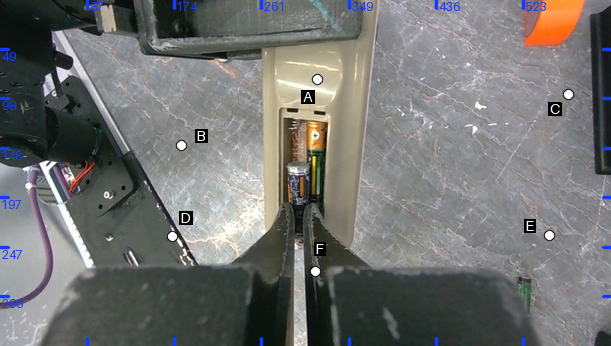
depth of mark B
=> 38.6 cm
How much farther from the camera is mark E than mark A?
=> 15.9 cm
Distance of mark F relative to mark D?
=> 34.3 cm
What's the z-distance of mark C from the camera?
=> 29.8 cm
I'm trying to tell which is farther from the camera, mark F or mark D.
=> Mark D
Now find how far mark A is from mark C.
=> 30.4 cm
